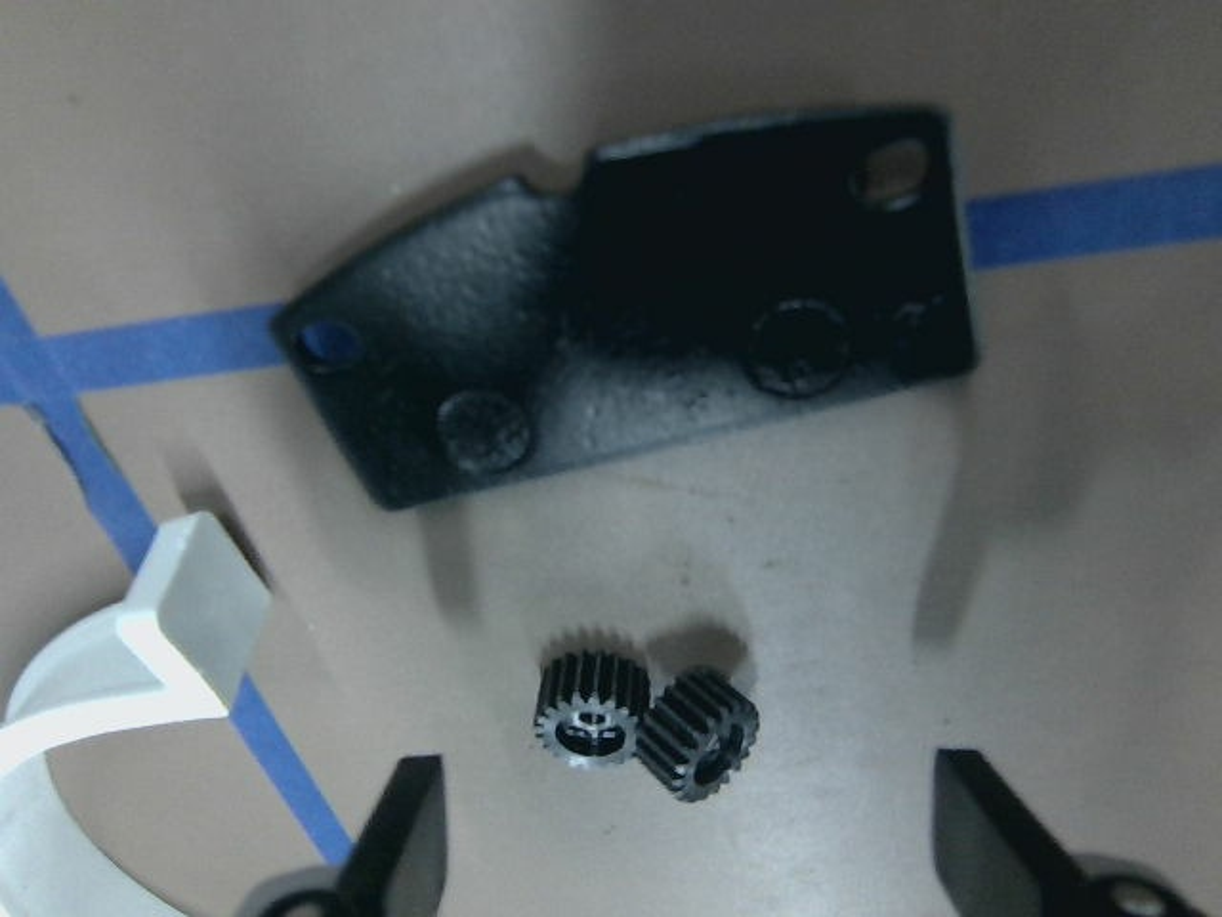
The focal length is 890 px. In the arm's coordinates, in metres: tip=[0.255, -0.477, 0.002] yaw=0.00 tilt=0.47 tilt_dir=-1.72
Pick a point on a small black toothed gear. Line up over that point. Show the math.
Small black toothed gear: pixel (697, 730)
Going straight down, the gripper lands at: (684, 779)
Gap right in the picture ≈ 0.002 m
Gap up in the picture ≈ 0.011 m
Picture right, in the arm's axes = (cos(yaw), sin(yaw)) = (cos(0.00), sin(0.00)) = (1.000, 0.000)
Picture up, in the arm's axes = (-sin(yaw), cos(yaw)) = (0.000, 1.000)
Move = gap right · picture right + gap up · picture up = 0.002 · (1.000, 0.000) + 0.011 · (0.000, 1.000) = (0.002, 0.011) m
New position = tip + move = (0.255, -0.477) + (0.002, 0.011) = (0.257, -0.466) m
Distance to move = √(0.002² + 0.011²) = 0.011 m
Lined up before moving (within 0.02 m)? 0.011 < 0.02, so yes
